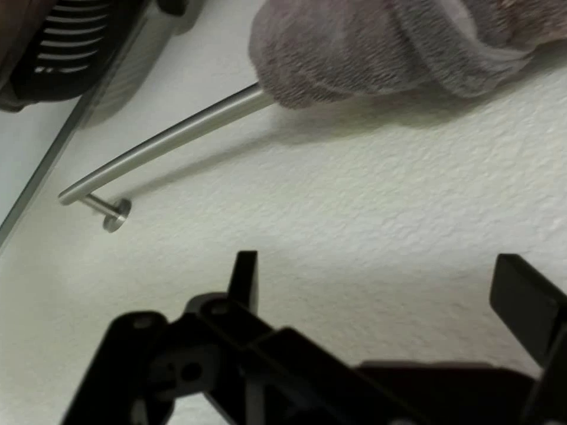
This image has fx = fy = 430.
**Question:** 30 inches — is the round metal rail seen at (169,142) closer than that to the camera? Reply YES or NO.
**Answer:** YES

**Question:** please estimate depth for pixel (281,43)
A rough figure will do. Don't use digits.
**Answer:** Eleven inches

**Question:** Camera-to-pixel (281,82) range? A rough figure will do. Don't use digits.
**Answer:** Eleven inches

